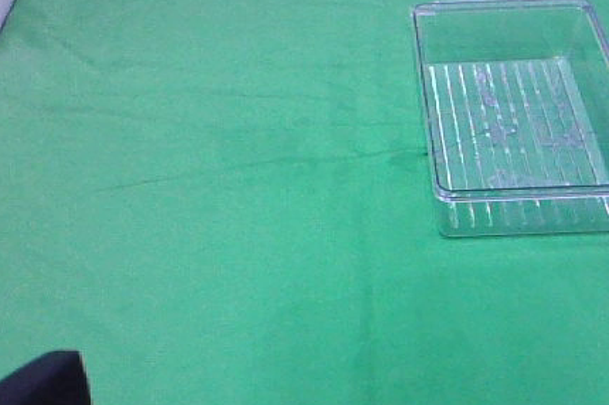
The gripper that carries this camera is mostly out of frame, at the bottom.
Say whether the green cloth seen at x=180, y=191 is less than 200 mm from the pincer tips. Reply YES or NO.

NO.

